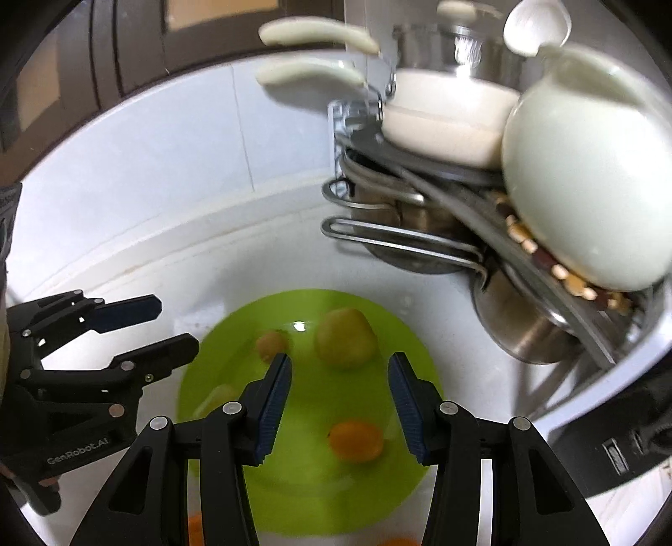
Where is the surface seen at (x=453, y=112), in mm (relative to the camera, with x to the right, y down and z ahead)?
(96, -150, 167)

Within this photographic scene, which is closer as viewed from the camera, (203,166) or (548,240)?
(548,240)

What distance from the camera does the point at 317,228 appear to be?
1.192 feet

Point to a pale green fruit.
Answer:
(216, 399)

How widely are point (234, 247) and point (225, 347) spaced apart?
173mm

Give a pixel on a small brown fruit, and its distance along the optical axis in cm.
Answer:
(272, 345), 20.9 cm

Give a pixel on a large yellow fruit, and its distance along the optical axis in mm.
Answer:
(347, 338), 189 mm

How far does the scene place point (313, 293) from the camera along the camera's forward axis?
10.02 inches

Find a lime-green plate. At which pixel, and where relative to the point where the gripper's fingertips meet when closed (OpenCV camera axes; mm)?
[319, 399], offset (-18, 54, 69)

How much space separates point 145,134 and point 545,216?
41.7 cm

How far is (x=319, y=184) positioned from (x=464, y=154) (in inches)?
9.52

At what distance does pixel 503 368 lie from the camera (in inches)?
8.25

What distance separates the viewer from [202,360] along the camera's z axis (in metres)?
0.206

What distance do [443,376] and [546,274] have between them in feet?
0.431

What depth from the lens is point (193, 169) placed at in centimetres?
29.0

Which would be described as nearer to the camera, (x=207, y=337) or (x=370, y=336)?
(x=370, y=336)

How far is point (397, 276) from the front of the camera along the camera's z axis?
29.5 cm

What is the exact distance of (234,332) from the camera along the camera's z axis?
229mm

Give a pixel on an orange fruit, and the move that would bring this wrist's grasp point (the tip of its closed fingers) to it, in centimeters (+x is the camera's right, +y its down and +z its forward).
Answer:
(356, 439), offset (1.0, 6.3, 2.1)

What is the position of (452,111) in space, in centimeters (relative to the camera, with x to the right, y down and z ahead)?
(9.6, -15.1, 16.7)

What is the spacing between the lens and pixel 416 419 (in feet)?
0.248

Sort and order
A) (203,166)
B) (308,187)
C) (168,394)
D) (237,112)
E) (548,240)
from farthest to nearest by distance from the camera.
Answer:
(308,187) > (203,166) > (237,112) > (168,394) > (548,240)
